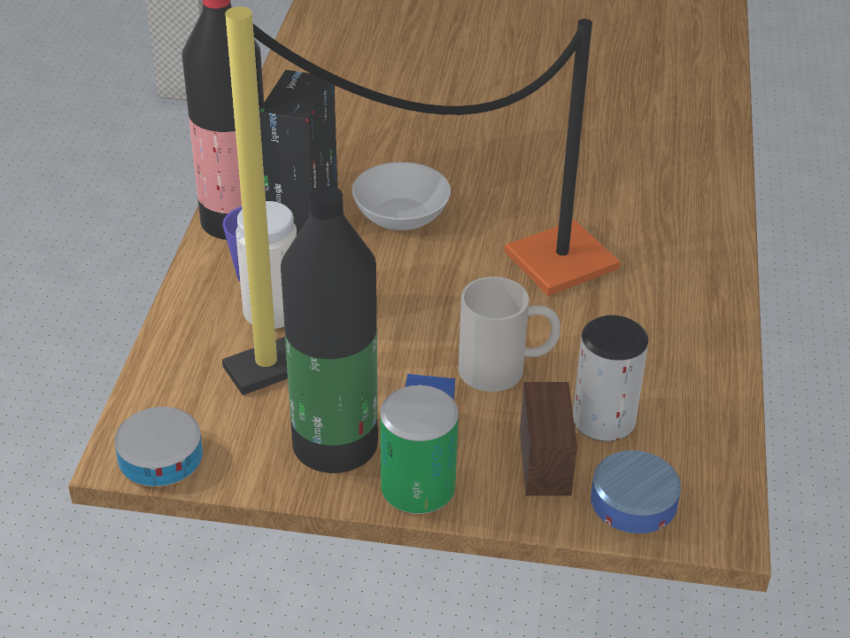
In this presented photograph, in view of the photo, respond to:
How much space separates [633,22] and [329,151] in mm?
644

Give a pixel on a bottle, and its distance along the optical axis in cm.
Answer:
(331,338), 130.6 cm

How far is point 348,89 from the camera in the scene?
136.5 centimetres

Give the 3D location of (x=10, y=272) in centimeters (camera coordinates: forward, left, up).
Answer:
(283.7, 83.1, 9.3)

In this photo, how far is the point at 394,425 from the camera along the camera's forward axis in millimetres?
1320

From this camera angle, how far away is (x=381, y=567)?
2.283m

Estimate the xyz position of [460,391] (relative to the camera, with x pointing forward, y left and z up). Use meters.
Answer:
(1.516, -0.038, -0.077)

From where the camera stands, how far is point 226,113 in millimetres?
1593

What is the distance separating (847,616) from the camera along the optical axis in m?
2.223

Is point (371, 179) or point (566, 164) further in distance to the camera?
point (371, 179)

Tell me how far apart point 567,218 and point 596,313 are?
0.379 feet

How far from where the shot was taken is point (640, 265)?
168.4cm

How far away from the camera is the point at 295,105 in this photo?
1622 mm

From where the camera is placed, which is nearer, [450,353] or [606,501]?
[606,501]

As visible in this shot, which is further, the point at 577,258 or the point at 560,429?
the point at 577,258

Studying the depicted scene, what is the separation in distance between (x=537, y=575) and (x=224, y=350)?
0.902 metres

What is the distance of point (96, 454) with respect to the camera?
56.63 inches

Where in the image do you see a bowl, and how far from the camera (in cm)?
(401, 195), 177.3 cm

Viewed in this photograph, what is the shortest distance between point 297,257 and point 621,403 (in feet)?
1.222
